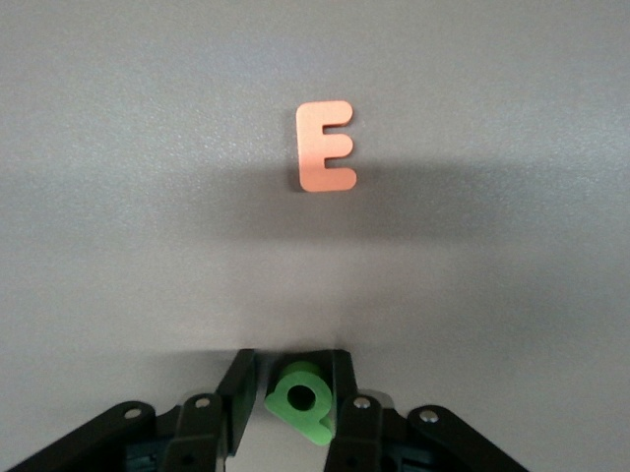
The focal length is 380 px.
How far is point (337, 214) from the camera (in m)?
0.147
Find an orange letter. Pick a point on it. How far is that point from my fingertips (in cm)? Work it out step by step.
Where the fingertips would meet: pixel (294, 384), depth ≈ 16.4 cm
Orange letter: pixel (318, 147), depth ≈ 13.8 cm
Forward = object depth - fingertip depth = 13.8 - 16.4 = -2.6 cm
Right of the fingertips ≈ 1.0 cm
Down from the fingertips ≈ -9.6 cm
Distance = sqrt(forward^2 + right^2 + down^2) = sqrt((-2.6)^2 + 1.0^2 + (-9.6)^2) = 10.0 cm
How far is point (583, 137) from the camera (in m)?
0.143
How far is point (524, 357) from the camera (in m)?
0.157
